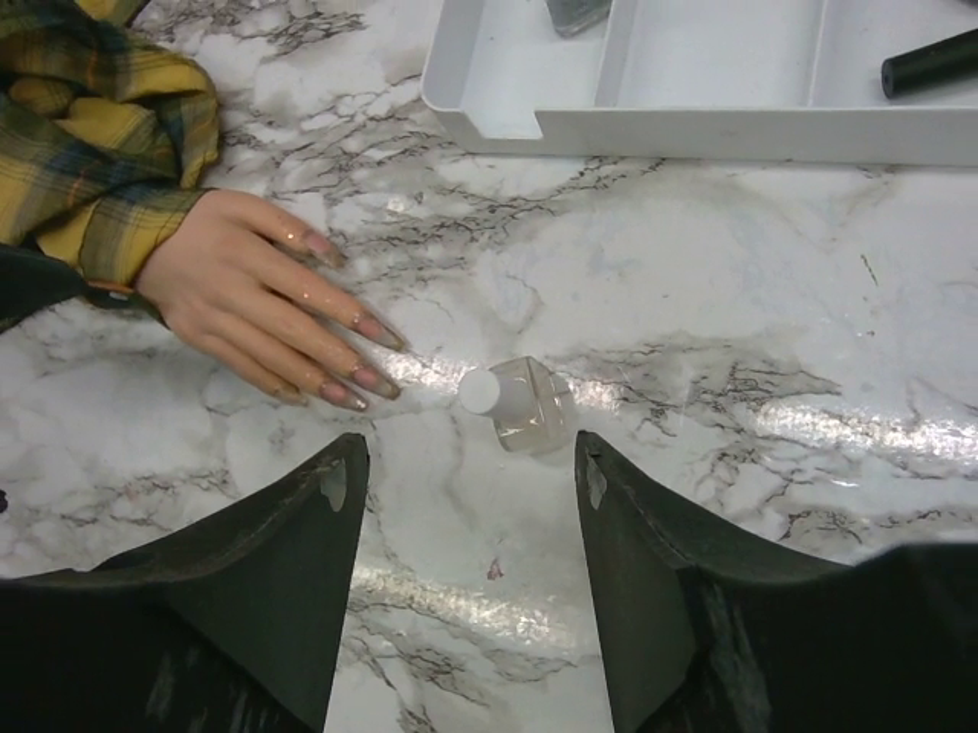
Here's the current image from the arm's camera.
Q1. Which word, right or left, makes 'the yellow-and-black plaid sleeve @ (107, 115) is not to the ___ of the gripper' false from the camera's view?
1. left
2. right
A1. 1. left

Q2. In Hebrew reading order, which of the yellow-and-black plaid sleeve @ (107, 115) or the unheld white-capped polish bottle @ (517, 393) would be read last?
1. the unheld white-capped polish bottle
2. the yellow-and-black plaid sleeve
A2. 2. the yellow-and-black plaid sleeve

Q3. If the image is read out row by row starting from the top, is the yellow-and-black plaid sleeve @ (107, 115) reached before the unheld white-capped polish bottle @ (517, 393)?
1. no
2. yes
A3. 2. yes

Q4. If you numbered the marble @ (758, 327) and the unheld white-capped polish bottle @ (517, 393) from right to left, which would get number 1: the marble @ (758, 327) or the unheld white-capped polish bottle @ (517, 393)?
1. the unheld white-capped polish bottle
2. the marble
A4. 2. the marble

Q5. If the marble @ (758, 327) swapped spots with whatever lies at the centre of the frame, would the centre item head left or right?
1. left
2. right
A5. 2. right

